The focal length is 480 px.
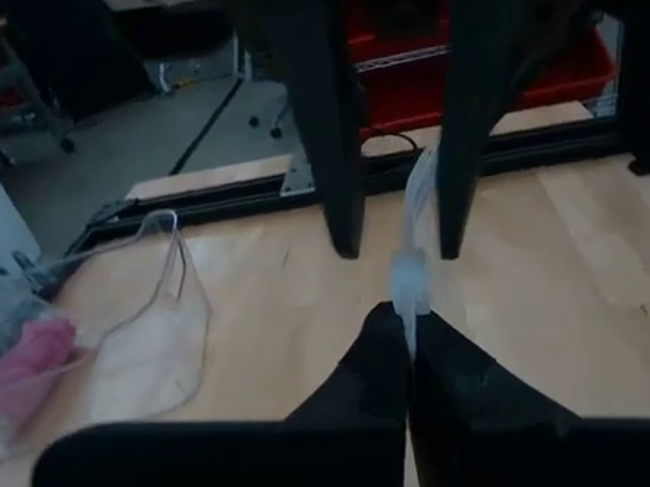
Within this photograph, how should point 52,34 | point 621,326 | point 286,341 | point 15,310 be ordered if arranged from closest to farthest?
point 621,326 < point 286,341 < point 15,310 < point 52,34

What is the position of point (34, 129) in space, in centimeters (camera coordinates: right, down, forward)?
(-243.1, -95.7, 416.0)

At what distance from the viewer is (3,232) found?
240.7 centimetres

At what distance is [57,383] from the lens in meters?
0.470

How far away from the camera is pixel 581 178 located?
52.8 centimetres

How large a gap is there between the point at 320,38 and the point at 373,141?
62.2 centimetres

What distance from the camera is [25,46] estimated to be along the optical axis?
12.345 feet

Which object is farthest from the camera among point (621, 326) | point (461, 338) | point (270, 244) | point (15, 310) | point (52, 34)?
point (52, 34)

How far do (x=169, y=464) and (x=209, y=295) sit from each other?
0.505 m

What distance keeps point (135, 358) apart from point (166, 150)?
3124mm

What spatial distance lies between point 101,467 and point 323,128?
0.086 meters

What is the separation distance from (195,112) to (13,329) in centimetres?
372.0

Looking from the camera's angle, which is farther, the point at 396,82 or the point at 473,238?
the point at 396,82

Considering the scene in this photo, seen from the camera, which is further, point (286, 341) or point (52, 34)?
point (52, 34)

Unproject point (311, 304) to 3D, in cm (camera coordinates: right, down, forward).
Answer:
(-1.2, 6.0, 47.0)

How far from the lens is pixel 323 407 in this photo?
2.41 inches

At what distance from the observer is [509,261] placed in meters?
0.446

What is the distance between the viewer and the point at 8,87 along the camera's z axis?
358.7 cm

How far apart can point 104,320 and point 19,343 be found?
8.7cm

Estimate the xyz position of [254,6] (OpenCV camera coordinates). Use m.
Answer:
(-0.016, -0.055, 0.112)

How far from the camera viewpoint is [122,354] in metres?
0.482

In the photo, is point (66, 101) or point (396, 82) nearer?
point (396, 82)

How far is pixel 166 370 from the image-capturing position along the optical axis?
0.446 meters
